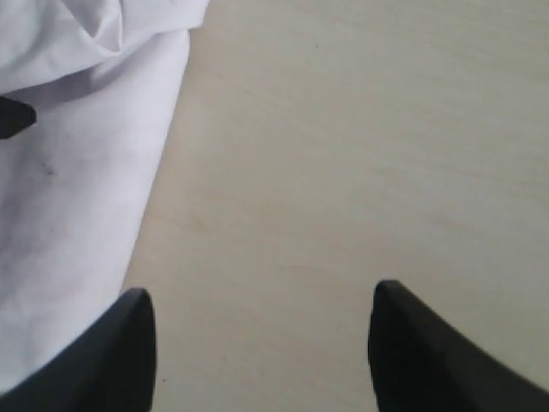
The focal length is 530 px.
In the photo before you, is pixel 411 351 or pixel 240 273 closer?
pixel 411 351

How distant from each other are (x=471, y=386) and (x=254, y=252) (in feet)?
0.548

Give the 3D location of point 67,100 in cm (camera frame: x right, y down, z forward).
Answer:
(-9.0, -4.6, 22.7)

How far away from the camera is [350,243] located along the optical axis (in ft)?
0.744

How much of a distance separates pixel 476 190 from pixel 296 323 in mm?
93

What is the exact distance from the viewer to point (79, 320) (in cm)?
24.4

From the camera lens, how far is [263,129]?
24.2cm

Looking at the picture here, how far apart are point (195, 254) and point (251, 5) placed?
4.77 inches

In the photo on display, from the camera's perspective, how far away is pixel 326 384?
226 millimetres

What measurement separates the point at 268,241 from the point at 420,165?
2.89 inches

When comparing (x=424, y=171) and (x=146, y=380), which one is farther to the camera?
(x=424, y=171)

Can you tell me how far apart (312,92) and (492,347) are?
0.126m

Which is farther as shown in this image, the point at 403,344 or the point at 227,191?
the point at 227,191

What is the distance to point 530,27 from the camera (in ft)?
0.689

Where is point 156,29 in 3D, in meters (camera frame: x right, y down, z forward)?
(-0.052, -0.078, 0.230)

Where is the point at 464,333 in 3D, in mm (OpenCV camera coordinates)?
(73, 49, 211)

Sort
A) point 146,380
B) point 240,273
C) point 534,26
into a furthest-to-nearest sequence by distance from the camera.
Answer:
point 240,273 > point 534,26 > point 146,380

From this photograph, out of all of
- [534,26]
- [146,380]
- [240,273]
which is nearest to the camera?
[146,380]

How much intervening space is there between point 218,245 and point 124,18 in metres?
0.107

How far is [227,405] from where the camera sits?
0.785 feet

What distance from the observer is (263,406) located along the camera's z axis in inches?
9.21

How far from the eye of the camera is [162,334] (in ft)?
0.319

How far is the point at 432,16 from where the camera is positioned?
22.2 cm
